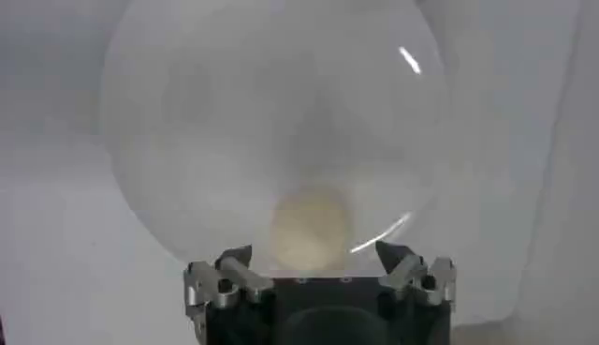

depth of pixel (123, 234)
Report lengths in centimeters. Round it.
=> ~28 centimetres
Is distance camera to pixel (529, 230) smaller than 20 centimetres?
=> no
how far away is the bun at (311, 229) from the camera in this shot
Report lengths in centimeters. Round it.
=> ~32 centimetres
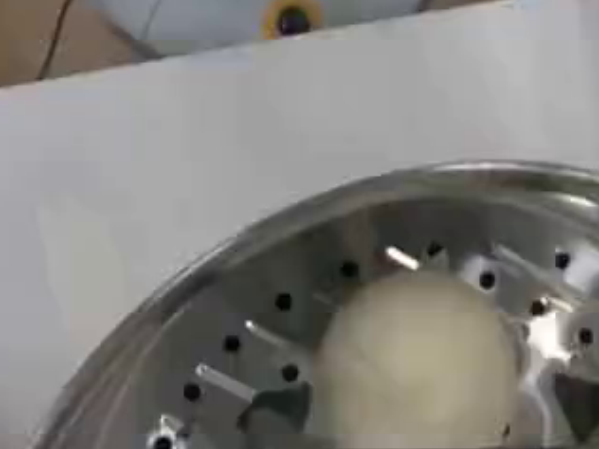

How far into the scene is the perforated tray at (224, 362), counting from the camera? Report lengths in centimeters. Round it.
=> ~24 centimetres
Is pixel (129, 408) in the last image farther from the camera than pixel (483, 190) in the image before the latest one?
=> no
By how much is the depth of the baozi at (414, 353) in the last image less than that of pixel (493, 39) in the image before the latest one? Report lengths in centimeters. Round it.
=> 12 centimetres
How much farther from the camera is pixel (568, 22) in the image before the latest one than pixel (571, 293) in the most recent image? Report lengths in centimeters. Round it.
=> 9 centimetres
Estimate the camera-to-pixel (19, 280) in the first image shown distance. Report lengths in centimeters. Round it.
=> ~27 centimetres
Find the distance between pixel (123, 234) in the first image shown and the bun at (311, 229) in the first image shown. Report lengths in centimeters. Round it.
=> ~18 centimetres
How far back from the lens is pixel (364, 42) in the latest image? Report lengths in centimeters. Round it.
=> ~40 centimetres
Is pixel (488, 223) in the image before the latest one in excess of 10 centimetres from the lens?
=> yes
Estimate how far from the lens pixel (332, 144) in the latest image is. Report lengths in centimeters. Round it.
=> ~39 centimetres
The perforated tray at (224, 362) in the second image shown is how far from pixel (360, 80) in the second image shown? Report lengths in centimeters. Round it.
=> ~22 centimetres
